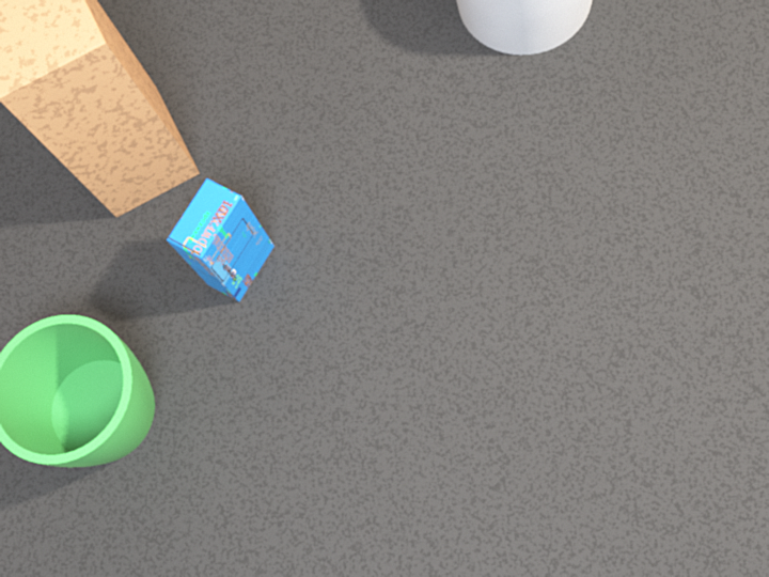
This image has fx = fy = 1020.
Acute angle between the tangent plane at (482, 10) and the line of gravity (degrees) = 3°
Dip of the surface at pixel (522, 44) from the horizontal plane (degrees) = 86°
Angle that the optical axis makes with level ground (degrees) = 71°
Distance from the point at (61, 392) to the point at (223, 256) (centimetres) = 11.5 cm
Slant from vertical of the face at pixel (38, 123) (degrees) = 0°
